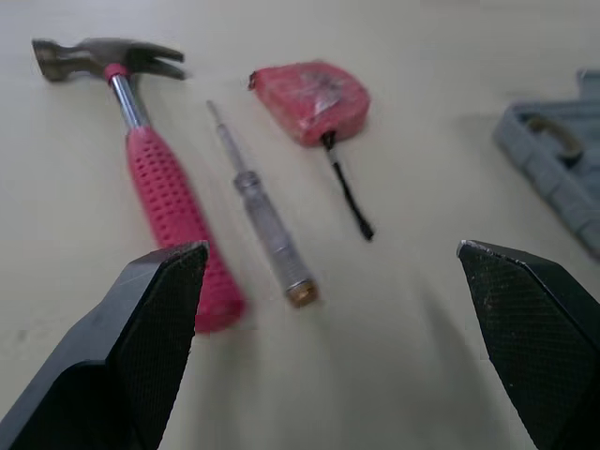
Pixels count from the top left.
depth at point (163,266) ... 8 cm
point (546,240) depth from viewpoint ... 20 cm
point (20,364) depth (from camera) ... 11 cm
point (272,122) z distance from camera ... 21 cm
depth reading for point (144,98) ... 19 cm
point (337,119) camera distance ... 20 cm
